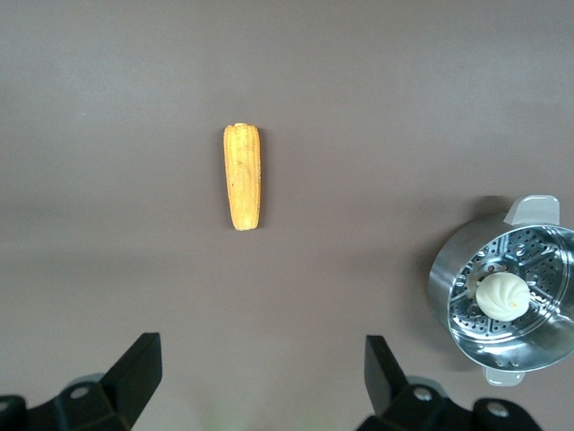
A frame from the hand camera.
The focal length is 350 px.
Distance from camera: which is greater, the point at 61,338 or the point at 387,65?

the point at 61,338

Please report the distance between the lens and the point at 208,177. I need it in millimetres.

537 mm

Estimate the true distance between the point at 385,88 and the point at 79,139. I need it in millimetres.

464 mm

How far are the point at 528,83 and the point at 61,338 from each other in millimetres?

866 mm

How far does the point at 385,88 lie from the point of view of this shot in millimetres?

506 mm

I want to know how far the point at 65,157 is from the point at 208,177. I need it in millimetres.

221 mm

